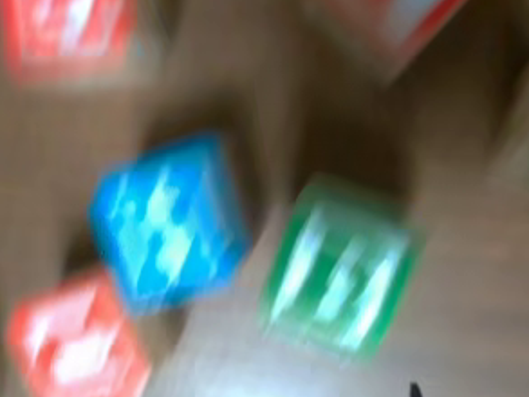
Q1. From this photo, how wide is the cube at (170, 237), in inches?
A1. 1.4 inches

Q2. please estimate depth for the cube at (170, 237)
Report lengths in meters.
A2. 0.136 meters

